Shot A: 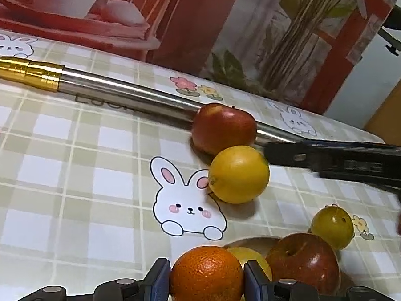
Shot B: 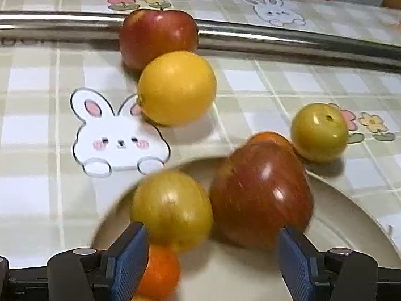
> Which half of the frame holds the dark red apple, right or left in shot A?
Right
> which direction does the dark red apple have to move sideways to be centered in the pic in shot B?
Left
